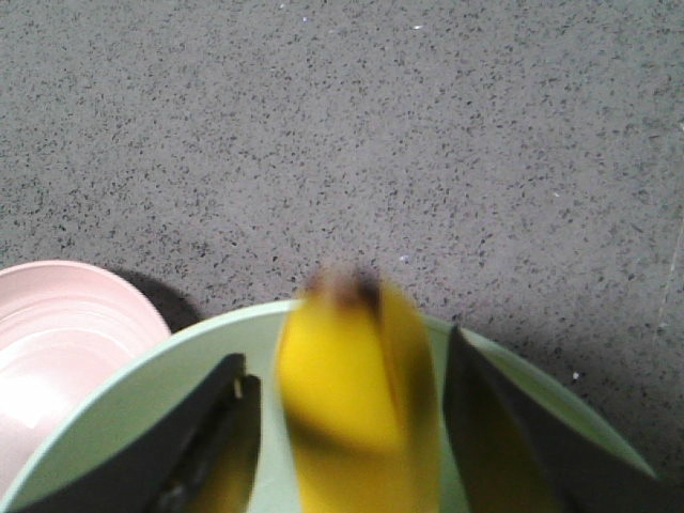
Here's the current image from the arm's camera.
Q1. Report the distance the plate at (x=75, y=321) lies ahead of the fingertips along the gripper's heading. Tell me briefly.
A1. 150 millimetres along the approach axis.

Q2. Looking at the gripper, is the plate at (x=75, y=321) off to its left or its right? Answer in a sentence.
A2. The answer is left.

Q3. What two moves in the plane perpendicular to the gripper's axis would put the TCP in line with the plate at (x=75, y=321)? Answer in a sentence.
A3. Move 143 millimetres left and 66 millimetres down.

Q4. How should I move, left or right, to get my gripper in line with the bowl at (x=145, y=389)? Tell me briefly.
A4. Hmm, left.

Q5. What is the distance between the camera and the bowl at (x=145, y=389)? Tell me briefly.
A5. About 168 millimetres.

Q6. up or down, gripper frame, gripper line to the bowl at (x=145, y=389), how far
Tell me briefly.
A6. Approximately 31 millimetres down.

